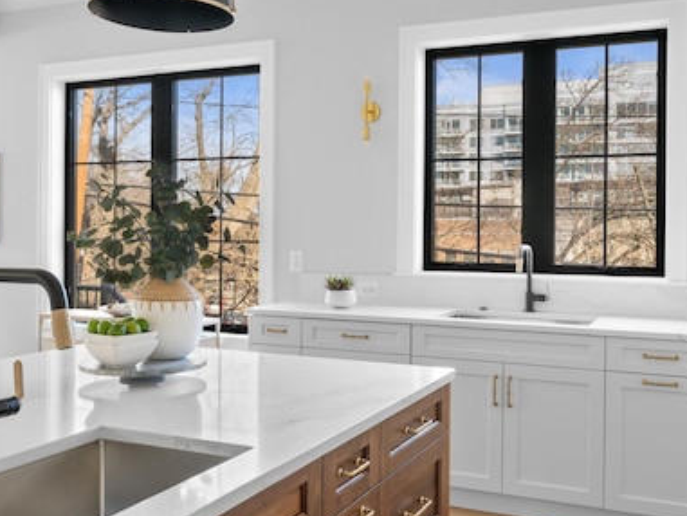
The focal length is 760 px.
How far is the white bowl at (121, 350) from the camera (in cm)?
177.2
